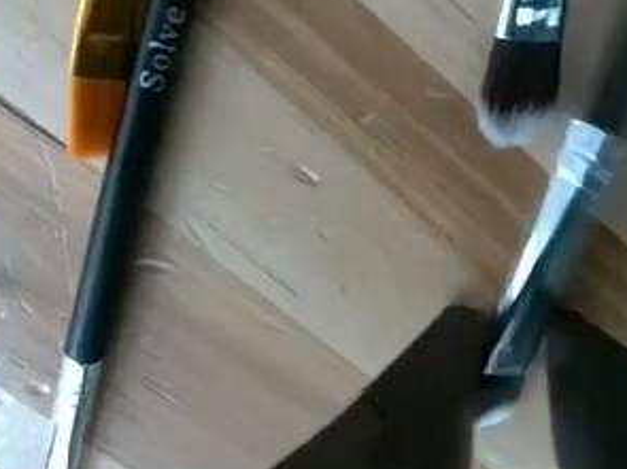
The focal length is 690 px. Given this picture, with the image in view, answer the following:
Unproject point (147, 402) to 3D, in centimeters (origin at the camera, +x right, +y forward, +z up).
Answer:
(-2.4, 11.1, -2.6)

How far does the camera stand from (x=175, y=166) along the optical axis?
0.314 ft

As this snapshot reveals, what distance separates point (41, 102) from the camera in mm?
95

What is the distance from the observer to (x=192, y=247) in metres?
0.10

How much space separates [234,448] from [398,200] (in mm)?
49

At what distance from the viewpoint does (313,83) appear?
0.289 ft

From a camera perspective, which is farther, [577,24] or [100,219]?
[100,219]

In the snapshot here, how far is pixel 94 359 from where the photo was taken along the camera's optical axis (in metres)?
0.11

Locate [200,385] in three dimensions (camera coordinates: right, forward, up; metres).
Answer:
(-0.016, 0.108, -0.023)

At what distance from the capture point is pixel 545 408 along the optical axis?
0.329 feet

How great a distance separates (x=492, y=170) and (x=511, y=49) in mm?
16

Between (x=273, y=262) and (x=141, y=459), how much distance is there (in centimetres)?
4.2

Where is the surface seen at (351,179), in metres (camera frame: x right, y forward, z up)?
(0.005, 0.092, 0.007)

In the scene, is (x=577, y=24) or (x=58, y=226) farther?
(x=58, y=226)

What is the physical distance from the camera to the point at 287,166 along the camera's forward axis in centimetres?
9.3

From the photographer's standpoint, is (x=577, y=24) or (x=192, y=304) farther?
(x=192, y=304)

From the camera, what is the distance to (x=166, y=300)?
10.3 centimetres

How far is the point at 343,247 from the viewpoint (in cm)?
9.6

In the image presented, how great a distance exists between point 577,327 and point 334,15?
5.3cm
